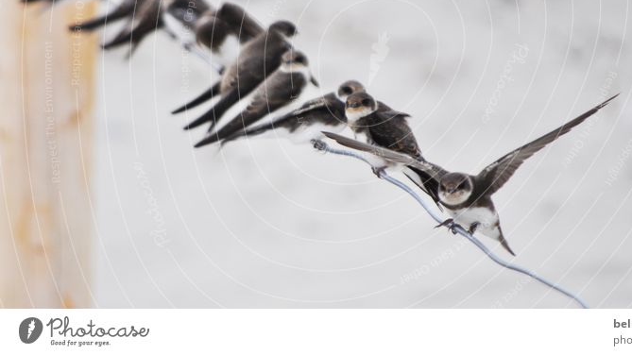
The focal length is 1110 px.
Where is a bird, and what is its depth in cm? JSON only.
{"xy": [466, 185], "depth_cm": 94.3}
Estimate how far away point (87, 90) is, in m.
0.930
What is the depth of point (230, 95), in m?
0.936
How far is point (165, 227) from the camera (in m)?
0.938
